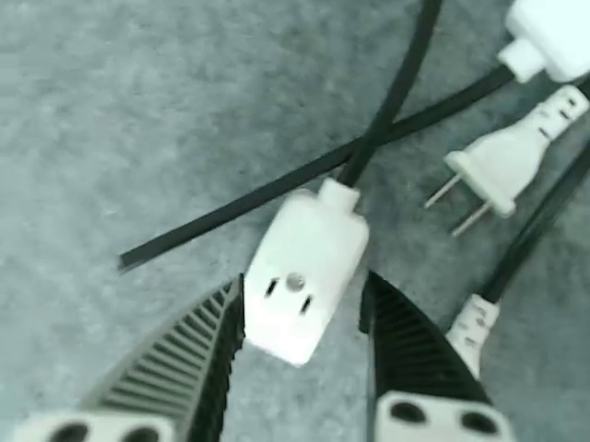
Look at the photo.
Q: So is the white rectangular plastic outlet socket @ (x=310, y=250) further from the camera than 60 millimeters, would you say? Return a boolean.
A: True
Q: For the log: distance between the spot at (x=560, y=342) and the white two-prong plug @ (x=502, y=167)? Tell me briefly.
A: About 68 millimeters, straight-line.
Q: Quick one: depth of the spot at (x=190, y=288)? Tell me briefly.
A: Around 171 millimeters.
Q: Depth of the white two-prong plug @ (x=502, y=167) from the viewer? Tell me briefly.
A: Maybe 146 millimeters.
Q: Estimate the distance that separates the spot at (x=190, y=288) and the white rectangular plastic outlet socket @ (x=310, y=250). Answer in a sentence.
A: It comes to 59 millimeters.
